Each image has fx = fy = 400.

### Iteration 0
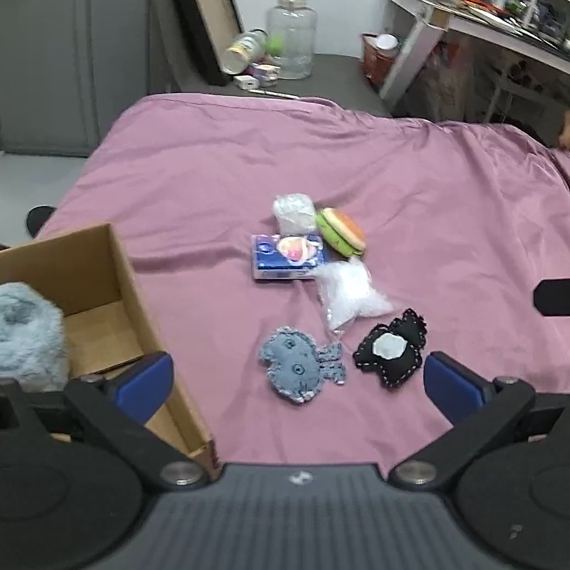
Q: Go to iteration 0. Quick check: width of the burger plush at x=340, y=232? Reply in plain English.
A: I'd estimate 3.6 centimetres.

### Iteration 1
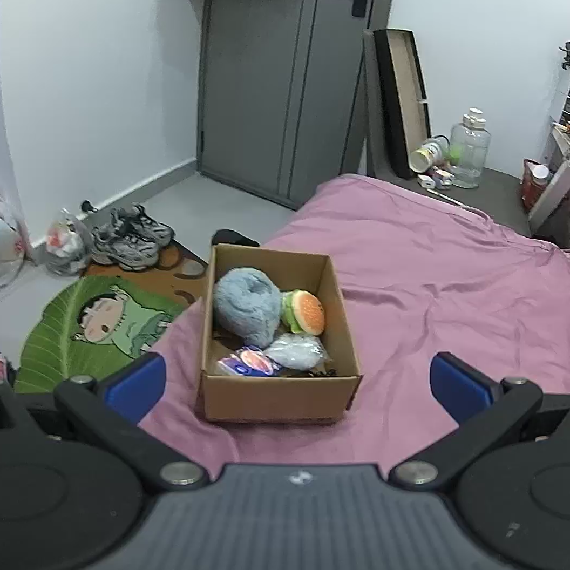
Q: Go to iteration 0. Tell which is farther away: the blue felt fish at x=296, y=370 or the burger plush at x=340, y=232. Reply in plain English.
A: the burger plush
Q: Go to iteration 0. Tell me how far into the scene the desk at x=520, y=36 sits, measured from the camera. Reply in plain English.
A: Depth: 61.0 centimetres.
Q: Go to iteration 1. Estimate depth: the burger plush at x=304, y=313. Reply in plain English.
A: It's about 49.6 centimetres away.
